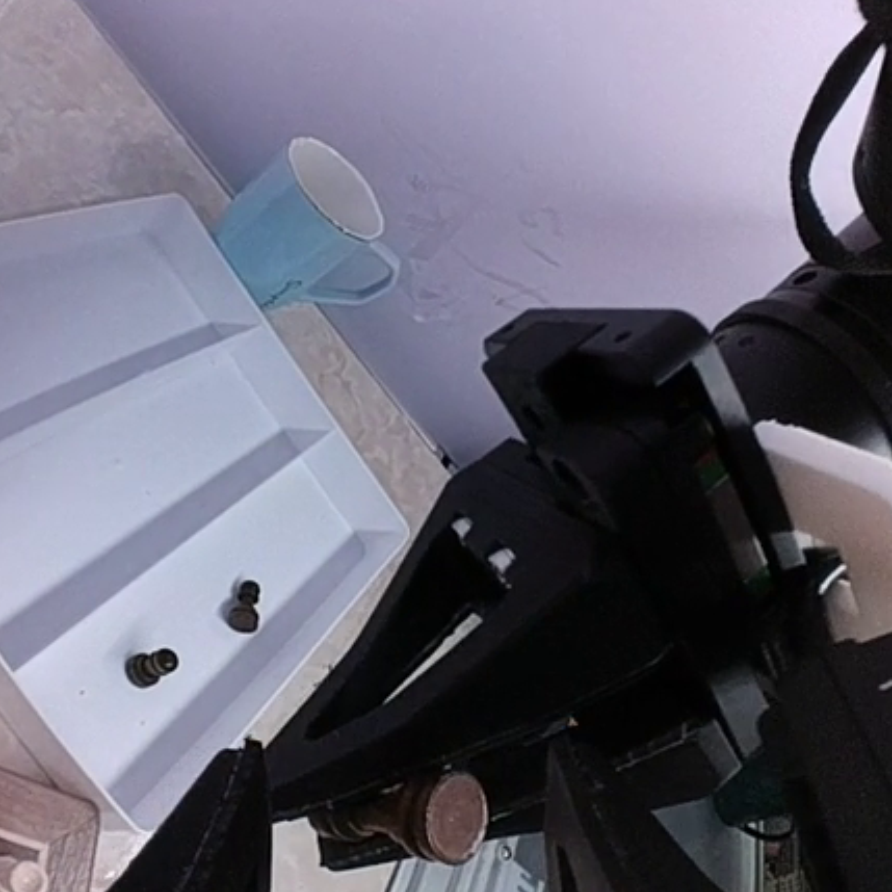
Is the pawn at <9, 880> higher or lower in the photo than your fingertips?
lower
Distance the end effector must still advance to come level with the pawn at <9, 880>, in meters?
0.039 m
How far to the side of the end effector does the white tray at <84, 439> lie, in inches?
left: 6.2 in
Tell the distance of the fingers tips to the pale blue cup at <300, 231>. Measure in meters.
0.368 m
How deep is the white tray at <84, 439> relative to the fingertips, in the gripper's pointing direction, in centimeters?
24.3 cm
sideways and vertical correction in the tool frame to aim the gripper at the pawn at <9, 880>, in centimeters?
left: 13.1 cm; down: 13.6 cm
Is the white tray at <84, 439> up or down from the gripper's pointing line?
down
